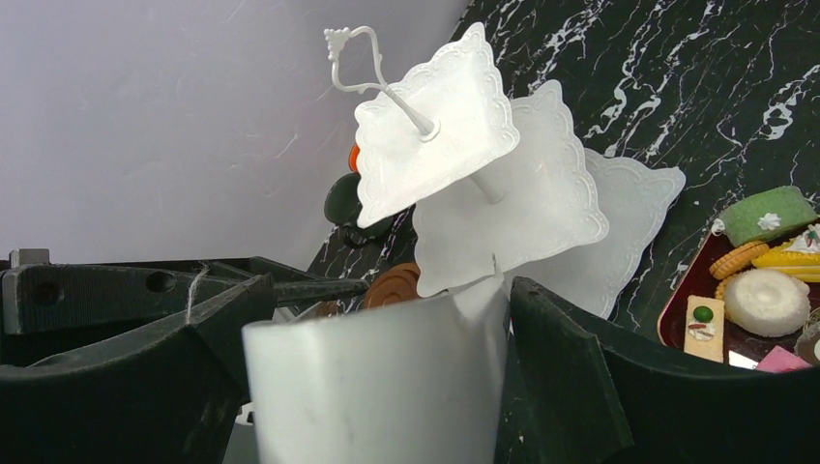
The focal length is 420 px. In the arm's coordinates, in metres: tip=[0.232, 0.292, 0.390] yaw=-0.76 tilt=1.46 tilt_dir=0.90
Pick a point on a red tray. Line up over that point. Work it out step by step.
Red tray: at (746, 343)
Going straight down, the gripper lands at: (641, 414)
Gap right in the image ≈ 0.102 m
Gap up in the image ≈ 0.046 m
Image right, in the arm's axes = (cos(yaw), sin(yaw)) = (cos(-0.76), sin(-0.76)) = (0.725, -0.689)
Image up, in the arm's axes = (-sin(yaw), cos(yaw)) = (0.689, 0.725)
Move = gap right × image right + gap up × image up = 0.102 × (0.725, -0.689) + 0.046 × (0.689, 0.725) = (0.106, -0.037) m
New position = tip + move = (0.232, 0.292) + (0.106, -0.037) = (0.338, 0.255) m
Length of the move = √(0.106² + (-0.037)²) = 0.112 m
Lined up to begin with (within 0.02 m)? 0.112 ≥ 0.02, so no
